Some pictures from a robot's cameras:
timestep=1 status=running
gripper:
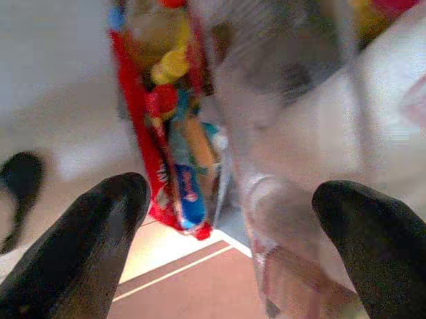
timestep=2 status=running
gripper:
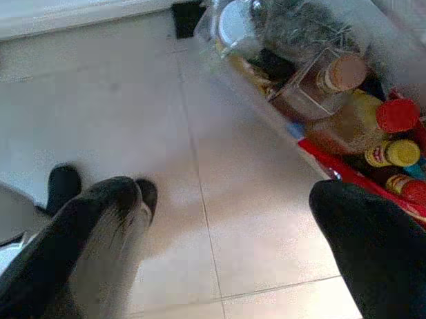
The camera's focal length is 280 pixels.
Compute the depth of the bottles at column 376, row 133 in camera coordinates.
The estimated depth of the bottles at column 376, row 133 from the camera is 31.4 cm.
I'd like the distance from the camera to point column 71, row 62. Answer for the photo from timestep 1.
The z-distance from the camera to point column 71, row 62 is 54.9 cm.
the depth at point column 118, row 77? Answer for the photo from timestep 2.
The distance between the lens and point column 118, row 77 is 61.4 cm.
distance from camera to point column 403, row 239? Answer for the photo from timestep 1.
The distance from the camera to point column 403, row 239 comes out to 6.5 cm.
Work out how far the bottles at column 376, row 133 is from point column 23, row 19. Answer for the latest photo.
In the real scene, the bottles at column 376, row 133 and point column 23, row 19 are separated by 68.6 cm, point to point.
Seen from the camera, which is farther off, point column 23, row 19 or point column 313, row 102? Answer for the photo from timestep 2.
From the camera's viewpoint, the farther of point column 23, row 19 and point column 313, row 102 is point column 23, row 19.
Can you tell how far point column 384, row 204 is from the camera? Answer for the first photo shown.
The distance between the lens and point column 384, row 204 is 7.6 cm.
